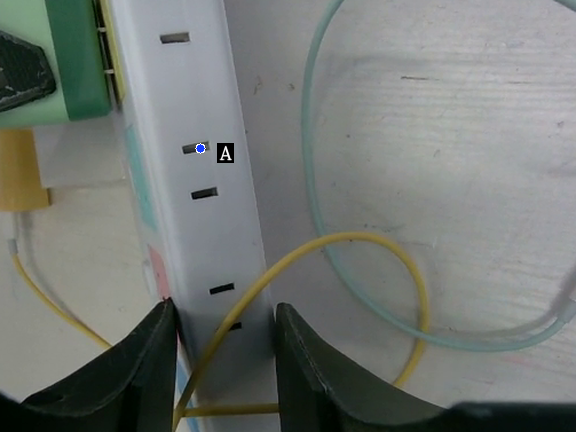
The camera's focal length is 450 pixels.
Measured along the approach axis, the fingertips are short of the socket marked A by 0.025 m.
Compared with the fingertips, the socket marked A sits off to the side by 0.008 m to the left.
